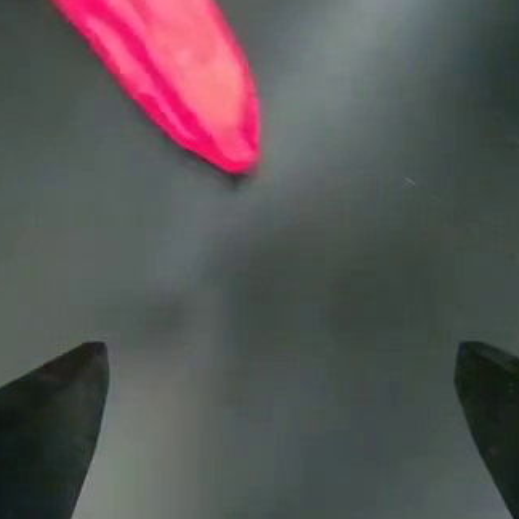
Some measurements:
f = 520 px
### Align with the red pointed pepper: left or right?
left

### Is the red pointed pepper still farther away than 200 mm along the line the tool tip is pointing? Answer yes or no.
no

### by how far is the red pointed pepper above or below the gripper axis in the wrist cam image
up 71 mm

